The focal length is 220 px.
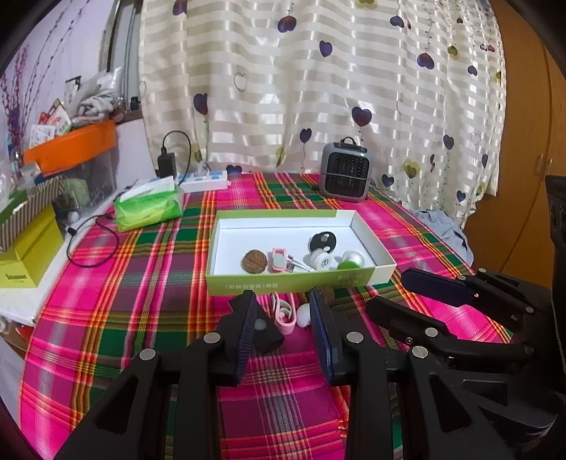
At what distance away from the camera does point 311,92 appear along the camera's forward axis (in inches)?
18.65

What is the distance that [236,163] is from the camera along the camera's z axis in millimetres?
583

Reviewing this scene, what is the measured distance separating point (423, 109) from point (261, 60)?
1.785ft

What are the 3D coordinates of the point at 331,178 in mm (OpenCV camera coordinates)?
(110, -140, 471)

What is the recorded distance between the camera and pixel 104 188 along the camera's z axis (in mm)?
435

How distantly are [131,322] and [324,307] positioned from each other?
225 mm

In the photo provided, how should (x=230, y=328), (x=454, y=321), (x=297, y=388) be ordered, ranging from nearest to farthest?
(x=230, y=328), (x=297, y=388), (x=454, y=321)

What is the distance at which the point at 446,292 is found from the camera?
0.385ft

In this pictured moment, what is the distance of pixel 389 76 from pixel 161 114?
2.104 feet

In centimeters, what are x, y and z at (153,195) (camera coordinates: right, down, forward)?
(-24.7, -8.5, 35.8)

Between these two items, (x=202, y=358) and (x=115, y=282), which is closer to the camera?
(x=202, y=358)

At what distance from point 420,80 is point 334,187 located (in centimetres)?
53.5

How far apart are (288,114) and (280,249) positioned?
1.368ft

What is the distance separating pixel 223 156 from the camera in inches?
21.79

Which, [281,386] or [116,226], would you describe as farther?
[116,226]

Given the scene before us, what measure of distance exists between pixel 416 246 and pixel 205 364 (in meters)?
0.42

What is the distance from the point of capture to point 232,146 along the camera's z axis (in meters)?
0.54

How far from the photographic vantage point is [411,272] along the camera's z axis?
139 millimetres

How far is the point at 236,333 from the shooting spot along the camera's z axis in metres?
0.08

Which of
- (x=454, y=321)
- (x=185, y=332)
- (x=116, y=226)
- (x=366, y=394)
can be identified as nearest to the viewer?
(x=366, y=394)

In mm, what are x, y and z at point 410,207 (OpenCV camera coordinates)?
(515, -133, 766)

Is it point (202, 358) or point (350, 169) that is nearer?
point (202, 358)

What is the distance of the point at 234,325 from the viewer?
8.7 centimetres
